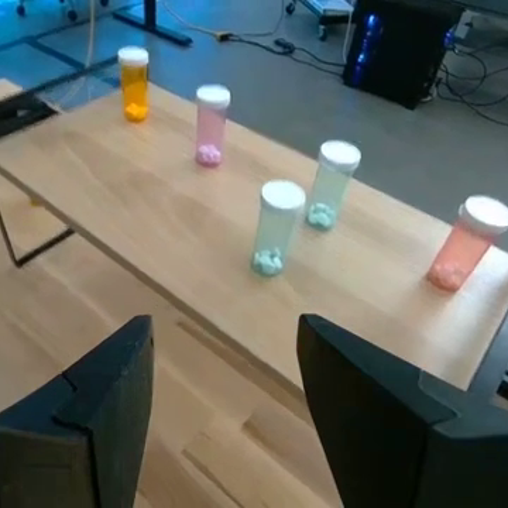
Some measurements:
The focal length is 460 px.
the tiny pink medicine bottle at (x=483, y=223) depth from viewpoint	26 centimetres
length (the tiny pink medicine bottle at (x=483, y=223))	7 centimetres
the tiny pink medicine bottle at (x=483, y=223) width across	2 centimetres
